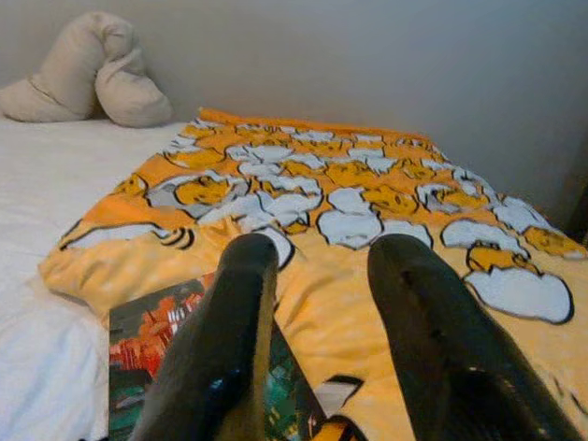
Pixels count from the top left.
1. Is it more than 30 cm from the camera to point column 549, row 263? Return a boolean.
true
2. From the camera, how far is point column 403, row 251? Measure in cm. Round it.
about 9 cm
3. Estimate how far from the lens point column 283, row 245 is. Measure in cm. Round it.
about 42 cm
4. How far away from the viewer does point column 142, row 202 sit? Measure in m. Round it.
about 0.61 m
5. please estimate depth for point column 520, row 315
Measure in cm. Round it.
about 42 cm
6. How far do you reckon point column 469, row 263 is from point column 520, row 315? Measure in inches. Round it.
about 4 in
